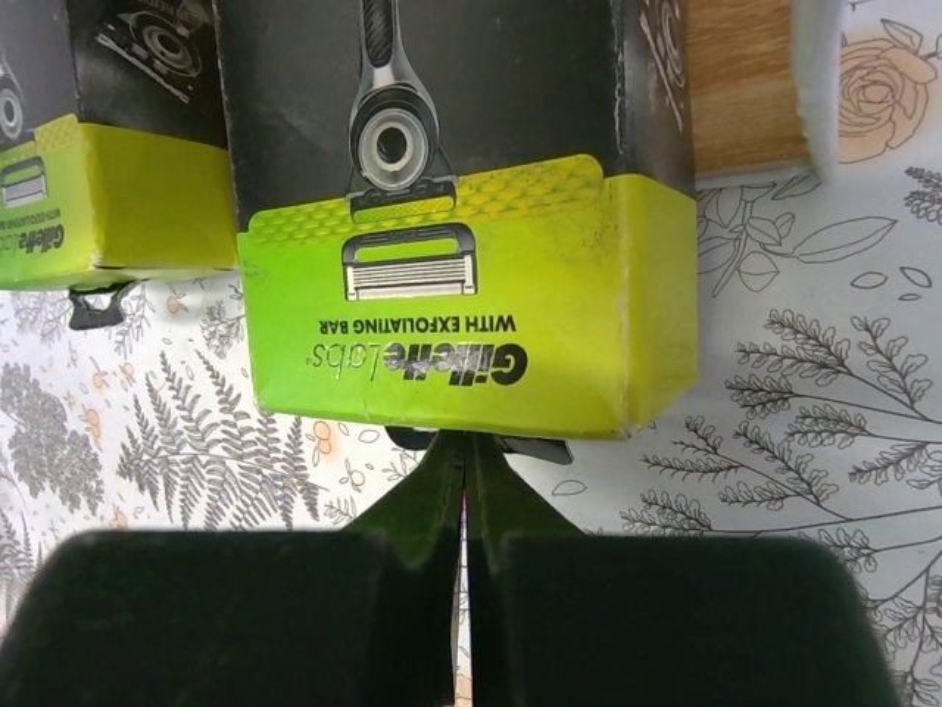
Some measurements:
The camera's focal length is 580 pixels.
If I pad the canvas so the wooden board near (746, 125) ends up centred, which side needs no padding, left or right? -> left
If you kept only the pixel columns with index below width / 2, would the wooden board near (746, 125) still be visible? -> no
